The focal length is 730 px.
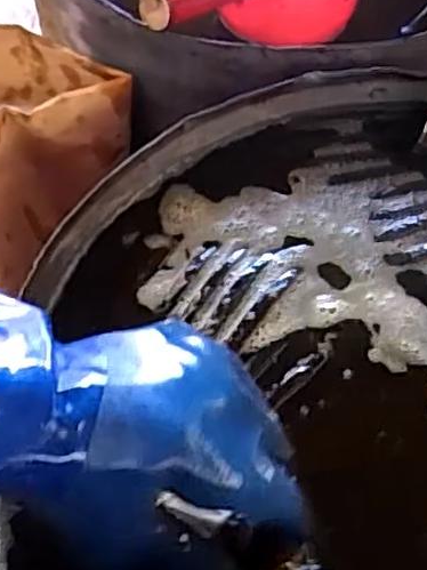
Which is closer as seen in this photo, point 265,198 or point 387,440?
point 387,440

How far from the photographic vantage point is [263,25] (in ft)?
2.21

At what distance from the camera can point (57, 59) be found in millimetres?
663

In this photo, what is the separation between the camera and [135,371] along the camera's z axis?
0.33 m

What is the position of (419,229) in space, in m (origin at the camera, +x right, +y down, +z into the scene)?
(0.149, -0.040, 0.522)

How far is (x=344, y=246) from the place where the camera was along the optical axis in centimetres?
51.7

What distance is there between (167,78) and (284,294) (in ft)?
0.80

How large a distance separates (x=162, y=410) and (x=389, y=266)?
0.24 metres

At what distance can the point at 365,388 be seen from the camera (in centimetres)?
46.5

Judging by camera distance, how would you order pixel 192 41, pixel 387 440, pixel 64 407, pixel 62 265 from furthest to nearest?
pixel 192 41, pixel 62 265, pixel 387 440, pixel 64 407

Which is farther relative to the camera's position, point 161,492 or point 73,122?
point 73,122

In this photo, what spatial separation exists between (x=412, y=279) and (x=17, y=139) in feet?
1.13

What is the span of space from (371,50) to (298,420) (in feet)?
0.99

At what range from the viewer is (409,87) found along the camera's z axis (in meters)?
0.57

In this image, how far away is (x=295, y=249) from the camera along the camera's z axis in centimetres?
51.6

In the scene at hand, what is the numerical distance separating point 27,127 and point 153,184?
0.451 feet

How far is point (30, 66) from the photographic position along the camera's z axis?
0.69 meters

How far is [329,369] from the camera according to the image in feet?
1.55

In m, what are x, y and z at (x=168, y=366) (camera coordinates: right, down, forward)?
(-0.020, 0.036, 0.339)

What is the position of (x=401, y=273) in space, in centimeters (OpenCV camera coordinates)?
(13.1, -0.8, 50.5)

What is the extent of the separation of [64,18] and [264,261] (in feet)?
1.04

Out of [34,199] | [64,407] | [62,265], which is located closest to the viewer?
[64,407]

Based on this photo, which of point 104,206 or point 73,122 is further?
point 73,122
